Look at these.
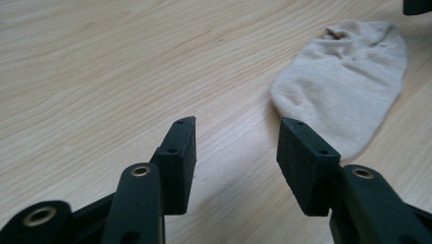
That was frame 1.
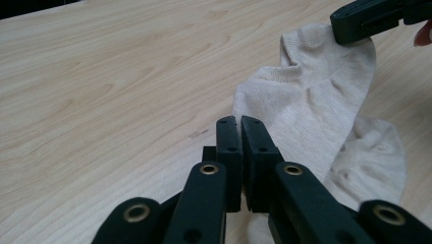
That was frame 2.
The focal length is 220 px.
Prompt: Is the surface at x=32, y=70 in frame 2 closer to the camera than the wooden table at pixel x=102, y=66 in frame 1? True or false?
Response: False.

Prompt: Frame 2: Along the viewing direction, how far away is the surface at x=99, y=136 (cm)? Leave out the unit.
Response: 20.2

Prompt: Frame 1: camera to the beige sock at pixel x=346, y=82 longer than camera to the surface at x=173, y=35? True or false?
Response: False.

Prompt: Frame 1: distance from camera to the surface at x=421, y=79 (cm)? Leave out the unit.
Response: 18.5

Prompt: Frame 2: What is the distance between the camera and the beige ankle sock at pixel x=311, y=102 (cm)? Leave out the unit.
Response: 15.8

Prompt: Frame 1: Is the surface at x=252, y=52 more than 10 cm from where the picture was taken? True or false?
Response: True.

